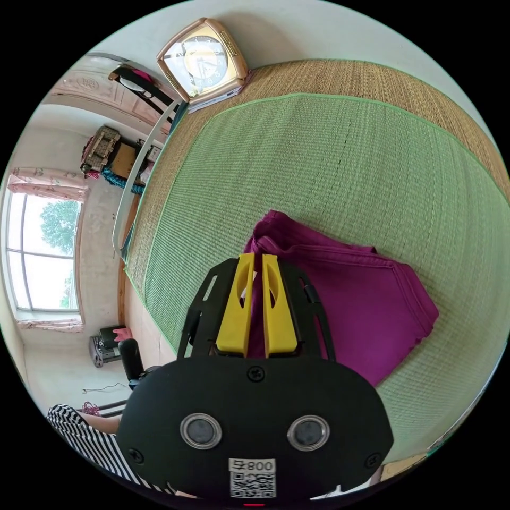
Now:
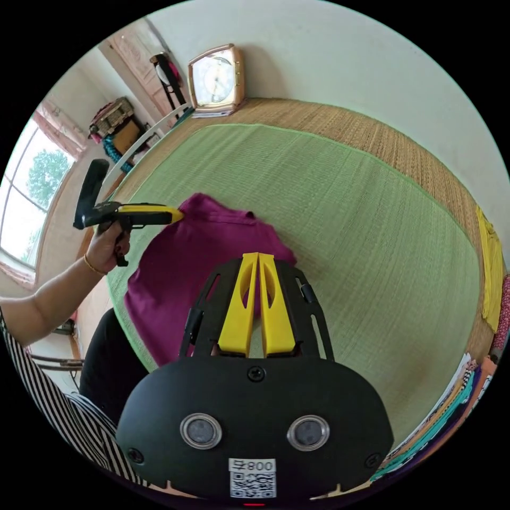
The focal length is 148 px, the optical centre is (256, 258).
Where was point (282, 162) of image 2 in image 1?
[368, 143]
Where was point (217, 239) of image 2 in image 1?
[328, 287]
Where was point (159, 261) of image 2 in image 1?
hidden
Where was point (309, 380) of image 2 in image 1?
on the gripper
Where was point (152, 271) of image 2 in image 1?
hidden
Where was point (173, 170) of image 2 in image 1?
[199, 180]
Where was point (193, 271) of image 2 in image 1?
hidden
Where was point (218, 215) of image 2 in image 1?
[319, 248]
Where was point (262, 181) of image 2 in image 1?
[357, 176]
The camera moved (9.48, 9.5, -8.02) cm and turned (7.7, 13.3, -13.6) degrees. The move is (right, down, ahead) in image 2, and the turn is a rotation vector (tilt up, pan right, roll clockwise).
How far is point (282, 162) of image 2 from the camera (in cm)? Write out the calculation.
In image 1: (368, 143)
Lens distortion: too large to triangulate
Estimated depth ≈ 26.4 cm
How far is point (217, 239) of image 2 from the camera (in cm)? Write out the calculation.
In image 1: (328, 287)
Lens distortion: too large to triangulate
Estimated depth ≈ 23.5 cm
